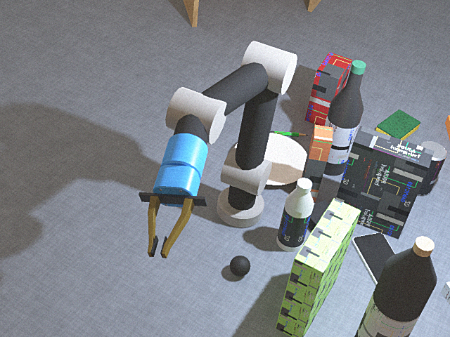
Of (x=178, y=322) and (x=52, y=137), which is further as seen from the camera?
(x=52, y=137)

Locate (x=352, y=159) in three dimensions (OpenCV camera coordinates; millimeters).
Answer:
(268, -18, 1409)

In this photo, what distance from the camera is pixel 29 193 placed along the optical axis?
1485 millimetres

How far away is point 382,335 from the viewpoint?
1189mm

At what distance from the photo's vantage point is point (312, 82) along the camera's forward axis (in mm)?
1897

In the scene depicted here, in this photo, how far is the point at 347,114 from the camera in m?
1.50

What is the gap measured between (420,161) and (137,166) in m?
0.64

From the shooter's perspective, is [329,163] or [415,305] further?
[329,163]

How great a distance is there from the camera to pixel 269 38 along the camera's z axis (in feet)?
6.68

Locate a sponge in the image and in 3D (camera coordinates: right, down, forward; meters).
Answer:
[399,125], at (0.455, -0.113, 1.755)

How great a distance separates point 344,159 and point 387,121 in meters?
0.24

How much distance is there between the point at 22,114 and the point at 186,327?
729 millimetres

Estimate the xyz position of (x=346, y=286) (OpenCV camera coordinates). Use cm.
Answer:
(25.2, 24.3, 138.8)

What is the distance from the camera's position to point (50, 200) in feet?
4.84

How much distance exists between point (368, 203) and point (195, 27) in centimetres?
86.4

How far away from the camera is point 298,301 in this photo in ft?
3.97

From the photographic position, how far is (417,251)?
107.3cm

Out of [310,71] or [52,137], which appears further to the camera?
[310,71]
